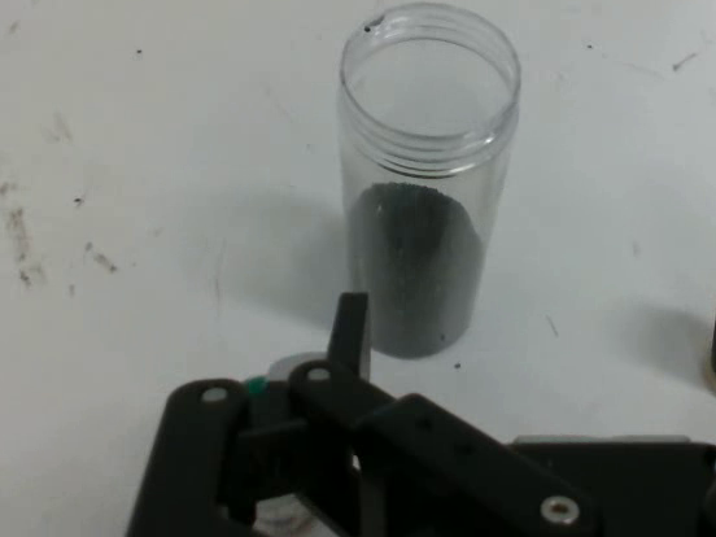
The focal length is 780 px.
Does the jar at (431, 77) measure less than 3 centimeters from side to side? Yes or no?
No
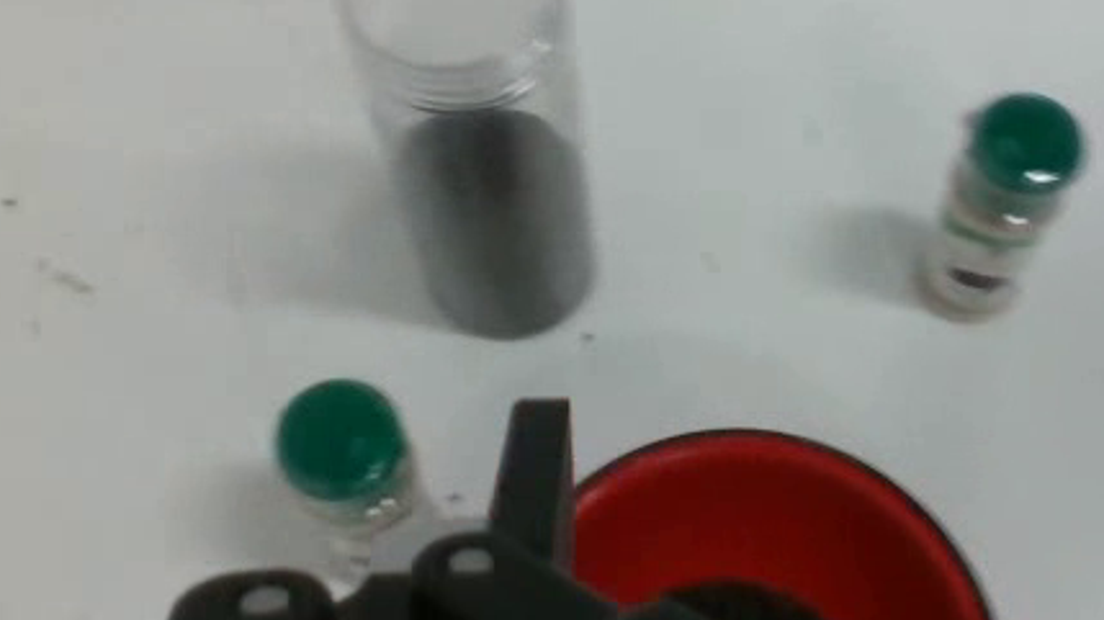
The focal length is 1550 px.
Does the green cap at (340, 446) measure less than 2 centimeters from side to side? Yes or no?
No
